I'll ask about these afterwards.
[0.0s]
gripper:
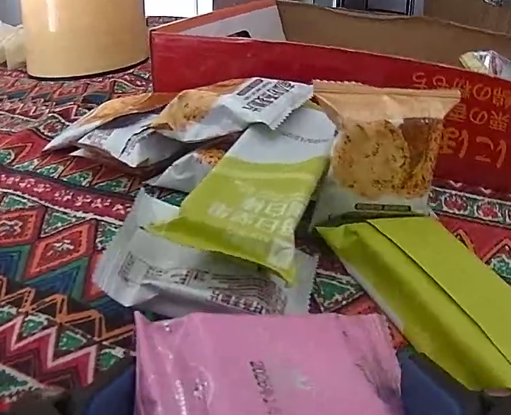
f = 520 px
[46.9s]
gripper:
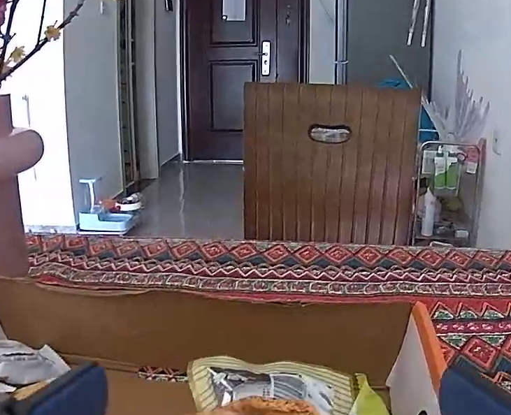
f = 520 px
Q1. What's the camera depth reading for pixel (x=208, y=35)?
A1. 448.5 centimetres

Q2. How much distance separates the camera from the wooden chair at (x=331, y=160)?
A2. 111.9 centimetres

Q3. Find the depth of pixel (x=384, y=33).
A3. 279.8 centimetres

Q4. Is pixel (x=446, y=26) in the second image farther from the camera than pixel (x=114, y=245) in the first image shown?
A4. yes

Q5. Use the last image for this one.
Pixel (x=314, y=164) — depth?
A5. 112.8 centimetres

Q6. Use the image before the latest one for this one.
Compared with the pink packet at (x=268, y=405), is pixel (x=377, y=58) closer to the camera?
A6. no

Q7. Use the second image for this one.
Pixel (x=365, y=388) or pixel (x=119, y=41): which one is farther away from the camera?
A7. pixel (x=119, y=41)

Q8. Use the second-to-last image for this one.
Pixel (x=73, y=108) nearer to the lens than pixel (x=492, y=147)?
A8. no

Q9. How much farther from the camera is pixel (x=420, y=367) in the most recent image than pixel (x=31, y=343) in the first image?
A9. 9.5 centimetres

